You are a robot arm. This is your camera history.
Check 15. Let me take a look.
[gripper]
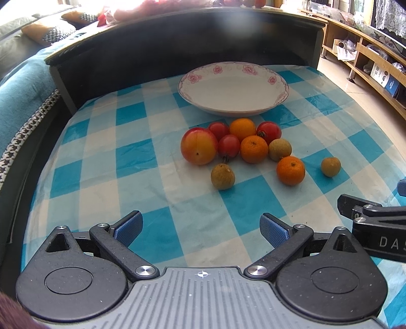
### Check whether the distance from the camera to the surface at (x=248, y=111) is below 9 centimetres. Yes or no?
No.

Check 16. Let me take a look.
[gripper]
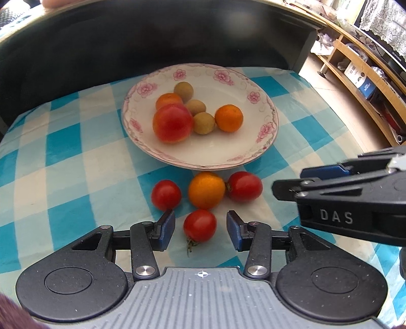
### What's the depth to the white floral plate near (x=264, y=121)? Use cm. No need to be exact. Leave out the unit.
22

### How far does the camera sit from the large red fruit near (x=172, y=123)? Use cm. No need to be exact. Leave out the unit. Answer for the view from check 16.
18

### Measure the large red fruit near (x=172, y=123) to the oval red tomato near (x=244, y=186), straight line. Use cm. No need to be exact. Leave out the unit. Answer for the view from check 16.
9

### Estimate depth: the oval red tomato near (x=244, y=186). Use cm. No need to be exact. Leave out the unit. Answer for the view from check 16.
17

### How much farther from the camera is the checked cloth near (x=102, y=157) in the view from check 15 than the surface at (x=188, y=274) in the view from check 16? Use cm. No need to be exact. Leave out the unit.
18

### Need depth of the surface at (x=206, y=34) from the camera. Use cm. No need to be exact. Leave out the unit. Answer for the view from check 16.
23

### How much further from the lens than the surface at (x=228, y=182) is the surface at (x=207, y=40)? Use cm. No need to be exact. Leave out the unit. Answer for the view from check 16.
7

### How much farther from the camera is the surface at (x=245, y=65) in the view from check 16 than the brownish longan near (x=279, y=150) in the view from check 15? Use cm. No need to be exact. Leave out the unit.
10

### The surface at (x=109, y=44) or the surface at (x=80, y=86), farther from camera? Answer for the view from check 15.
surface at (x=80, y=86)

